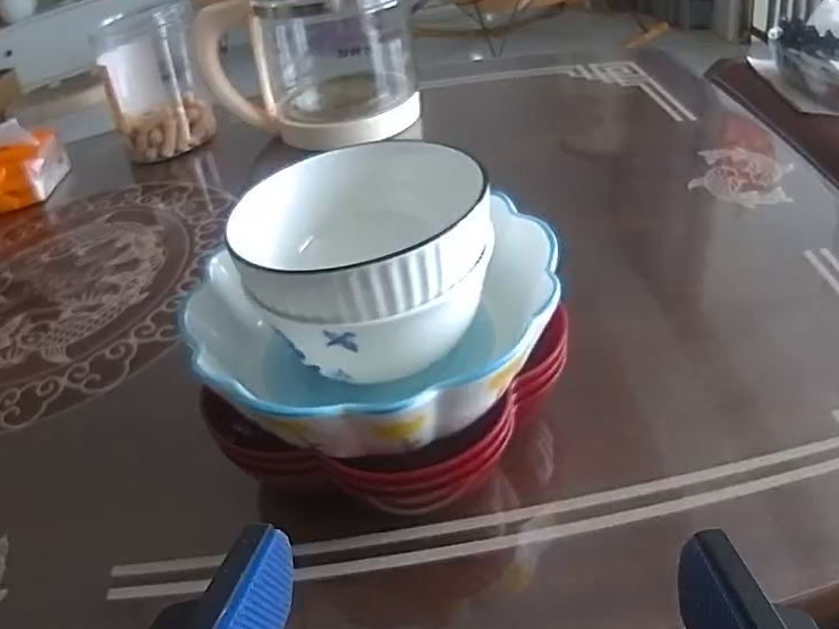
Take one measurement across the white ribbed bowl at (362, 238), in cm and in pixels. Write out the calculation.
Physical size ≈ 10.7 cm
Edge pixels: (231, 258), (489, 210)
Size in pixels = √((489 − 231)² + (258 − 210)²) = 262 px
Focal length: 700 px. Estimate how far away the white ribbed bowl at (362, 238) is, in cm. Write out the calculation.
Depth = focal length × physical size / size in pixels = 700 × 10.7 / 262 = 28.6 cm
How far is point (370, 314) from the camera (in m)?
0.259
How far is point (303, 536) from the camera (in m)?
0.315
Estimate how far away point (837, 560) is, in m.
0.280
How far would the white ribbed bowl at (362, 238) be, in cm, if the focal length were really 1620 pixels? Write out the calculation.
Depth = focal length × physical size / size in pixels = 1620 × 10.7 / 262 = 66.2 cm
